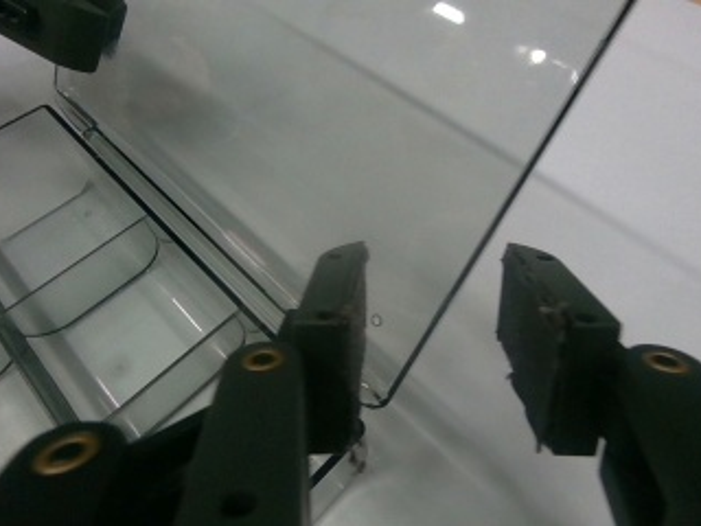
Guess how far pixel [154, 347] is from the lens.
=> 7.3 in.
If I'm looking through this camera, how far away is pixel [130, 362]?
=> 7.2 in.
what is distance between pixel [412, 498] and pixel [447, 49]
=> 9.3 in.
